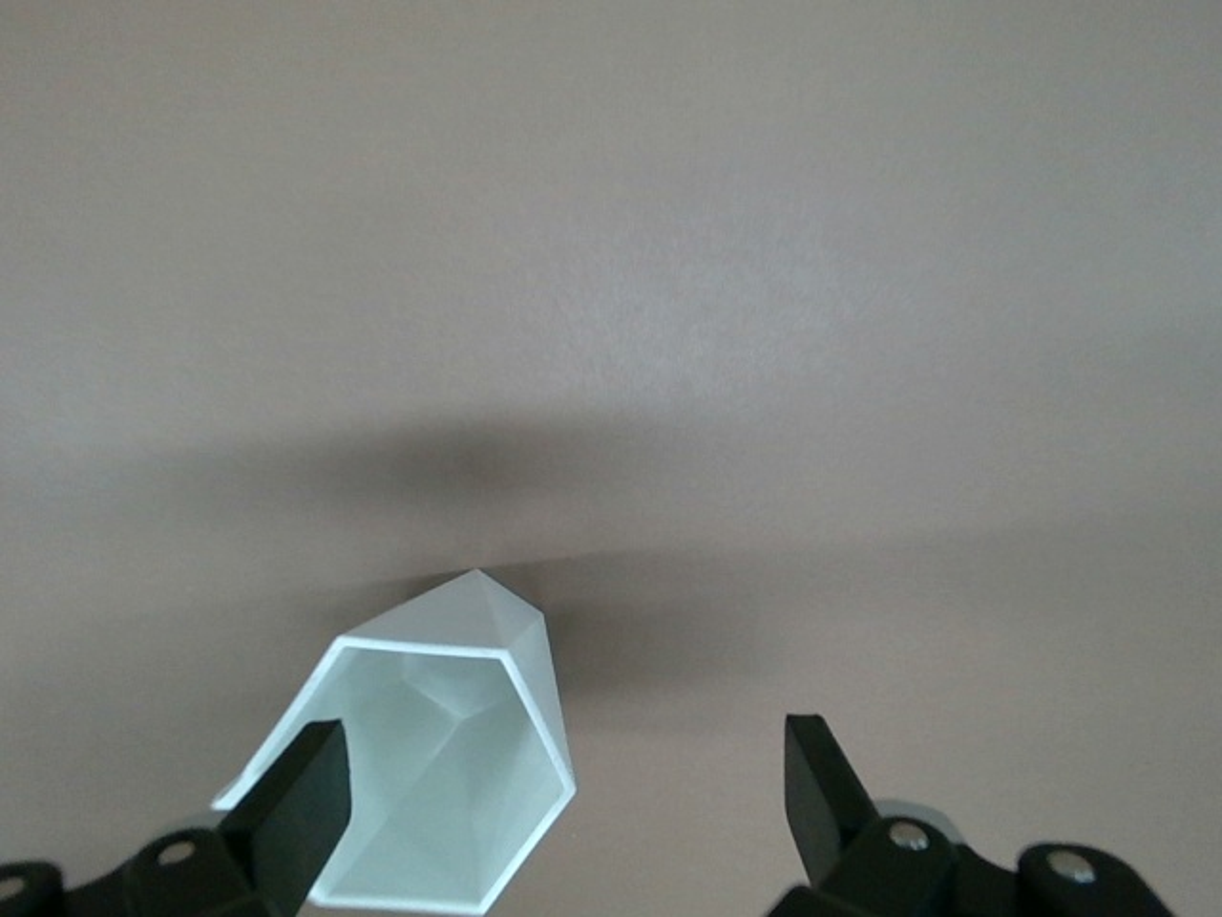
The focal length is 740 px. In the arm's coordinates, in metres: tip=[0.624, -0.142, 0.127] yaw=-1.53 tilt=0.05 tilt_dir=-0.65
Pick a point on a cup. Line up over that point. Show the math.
Cup: pixel (436, 767)
Going straight down, the gripper lands at: (575, 592)
Error right in the picture ~ -0.048 m
Error up in the picture ~ -0.049 m
Picture right, in the arm's axes = (cos(yaw), sin(yaw)) = (cos(-1.53), sin(-1.53)) = (0.041, -0.999)
Picture up, in the arm's axes = (-sin(yaw), cos(yaw)) = (0.999, 0.041)
Move = error right * picture right + error up * picture up = -0.048 * (0.041, -0.999) + (-0.049) * (0.999, 0.041) = (-0.051, 0.046) m
Target = tip + move = (0.624, -0.142) + (-0.051, 0.046) = (0.573, -0.096) m
Length of the move = sqrt((-0.051)**2 + 0.046**2) = 0.069 m
Lined up before the move (within 0.02 m)? 0.069 >= 0.02, so no
